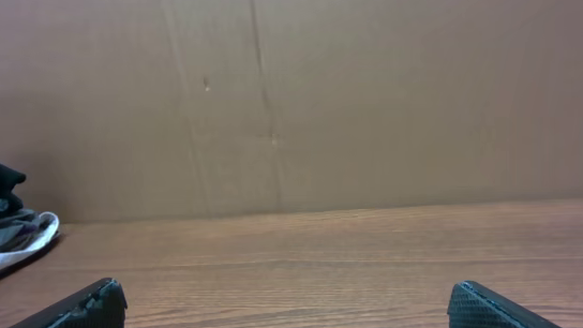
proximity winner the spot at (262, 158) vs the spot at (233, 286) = The spot at (233, 286)
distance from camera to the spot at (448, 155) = 62 centimetres
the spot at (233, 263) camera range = 52 centimetres
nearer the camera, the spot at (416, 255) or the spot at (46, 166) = The spot at (416, 255)
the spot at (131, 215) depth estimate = 70 centimetres
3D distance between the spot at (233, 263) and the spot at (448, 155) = 41 centimetres
